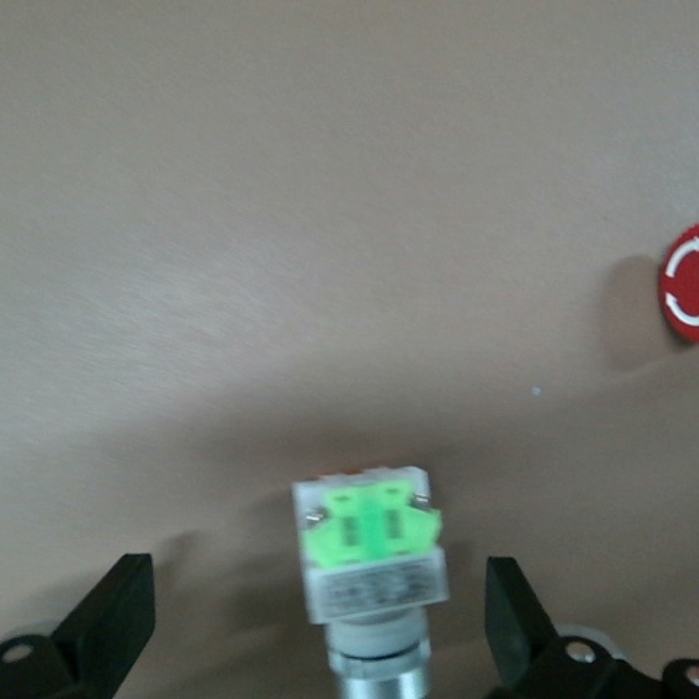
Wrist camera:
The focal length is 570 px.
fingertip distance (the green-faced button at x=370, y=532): 0.02m.
